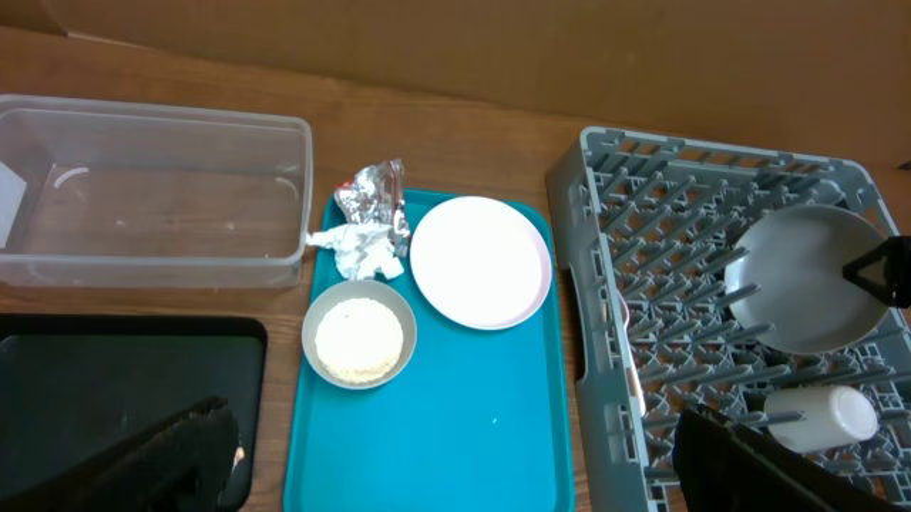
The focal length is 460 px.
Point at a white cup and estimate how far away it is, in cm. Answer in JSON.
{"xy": [840, 421], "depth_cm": 49.2}
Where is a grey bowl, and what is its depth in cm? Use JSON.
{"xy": [346, 290], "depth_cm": 52.1}
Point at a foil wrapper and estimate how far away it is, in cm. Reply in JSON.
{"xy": [372, 194], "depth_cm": 57.8}
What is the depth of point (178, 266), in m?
0.45
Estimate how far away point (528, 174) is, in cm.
69.9
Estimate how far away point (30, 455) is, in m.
0.42
